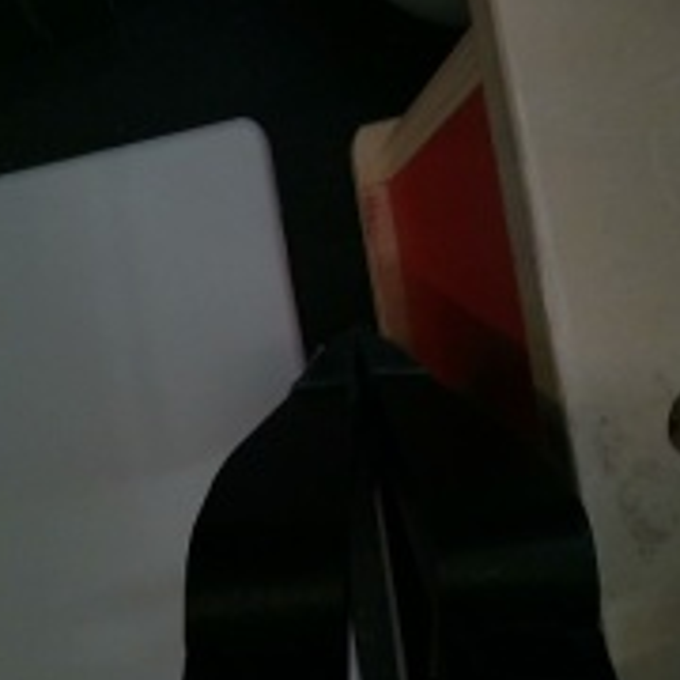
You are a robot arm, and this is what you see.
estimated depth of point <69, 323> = 17 cm
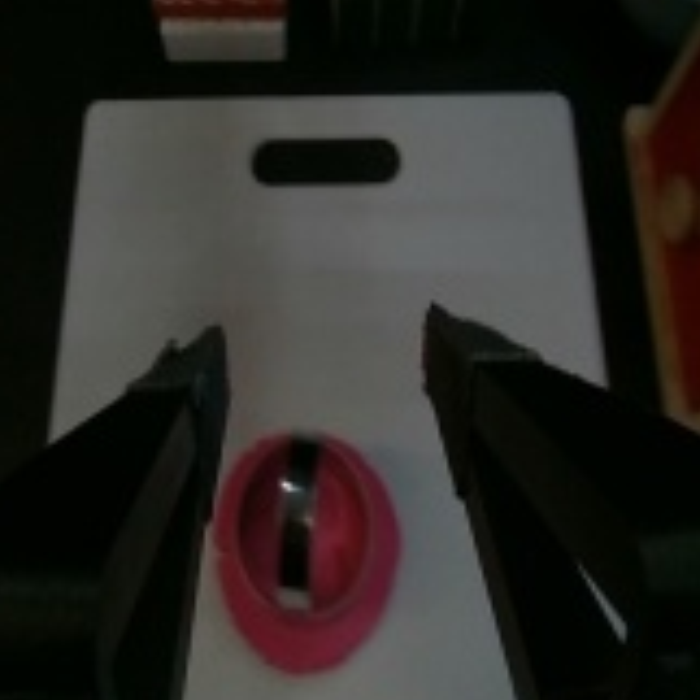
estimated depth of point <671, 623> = 8 cm
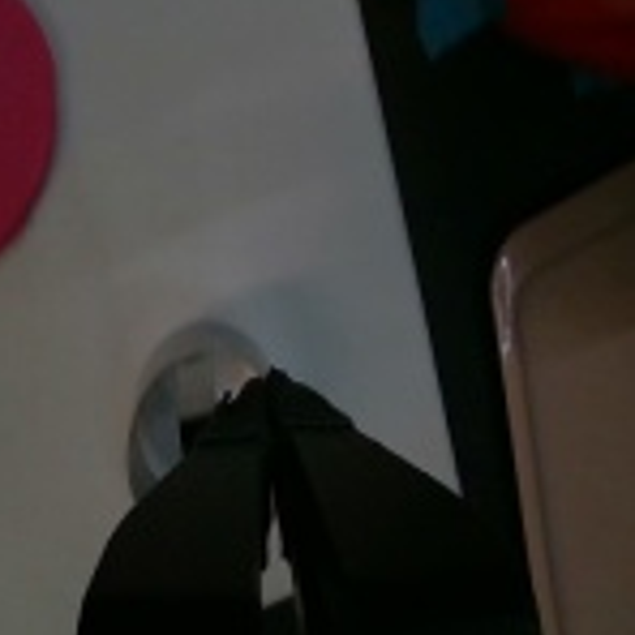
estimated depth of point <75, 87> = 22 cm
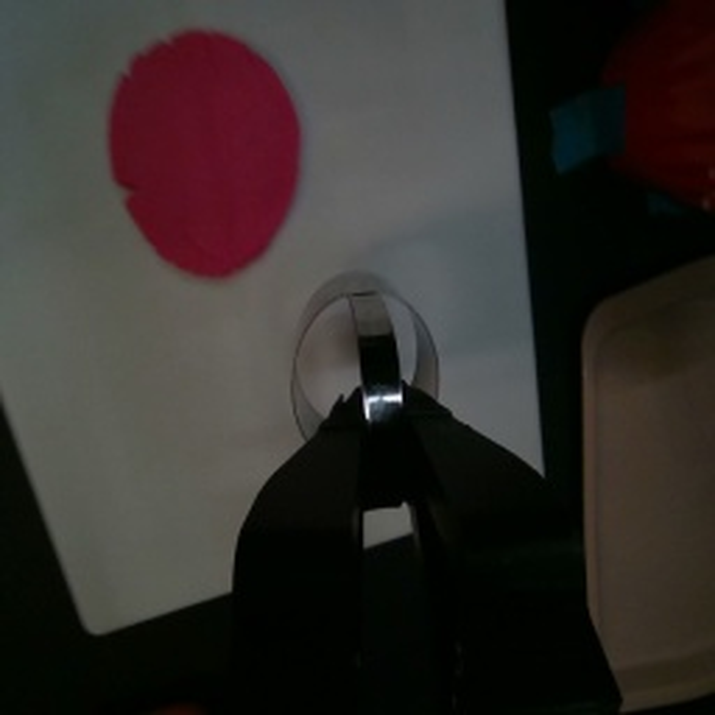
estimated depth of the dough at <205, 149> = 19 cm
